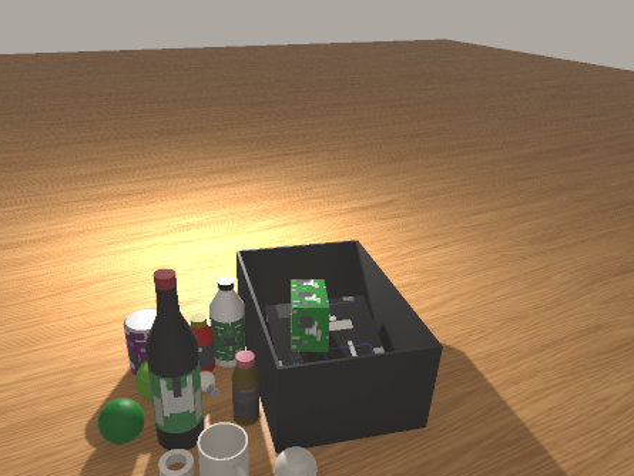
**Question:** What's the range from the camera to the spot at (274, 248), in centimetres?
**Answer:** 109.8 cm.

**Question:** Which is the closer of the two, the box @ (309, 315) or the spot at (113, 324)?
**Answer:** The box @ (309, 315).

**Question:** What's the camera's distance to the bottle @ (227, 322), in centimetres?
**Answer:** 96.6 cm.

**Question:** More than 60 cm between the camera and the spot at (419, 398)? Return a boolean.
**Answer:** True

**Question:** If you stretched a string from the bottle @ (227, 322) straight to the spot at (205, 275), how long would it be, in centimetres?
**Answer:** 37.6 cm.

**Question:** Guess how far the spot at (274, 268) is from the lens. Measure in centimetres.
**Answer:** 111.8 cm.

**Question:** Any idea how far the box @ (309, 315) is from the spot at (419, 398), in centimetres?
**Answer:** 22.3 cm.

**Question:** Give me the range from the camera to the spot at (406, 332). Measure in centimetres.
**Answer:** 93.5 cm.

